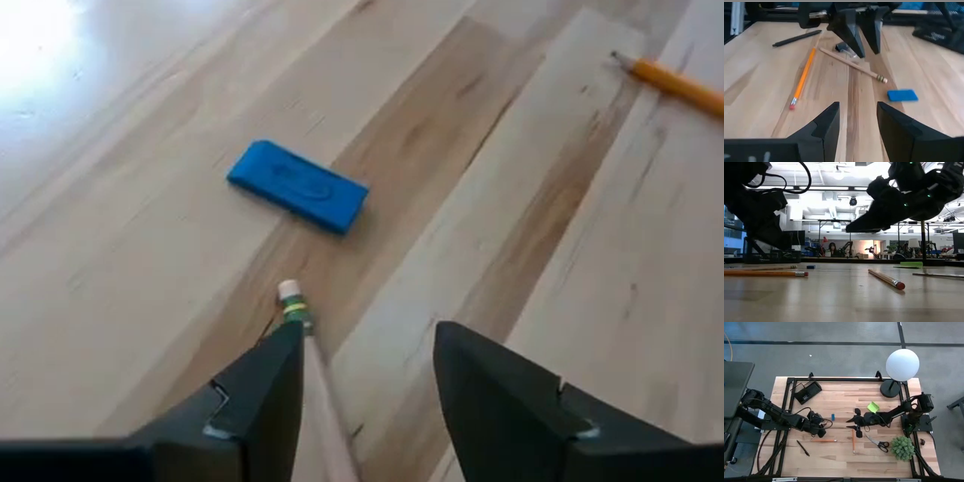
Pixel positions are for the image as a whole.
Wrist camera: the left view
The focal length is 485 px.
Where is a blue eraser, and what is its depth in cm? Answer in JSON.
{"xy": [299, 184], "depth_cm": 18.1}
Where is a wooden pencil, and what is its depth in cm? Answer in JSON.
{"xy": [318, 393], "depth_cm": 15.5}
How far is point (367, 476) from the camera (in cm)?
14.6
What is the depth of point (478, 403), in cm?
8.2
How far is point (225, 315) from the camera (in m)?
0.164
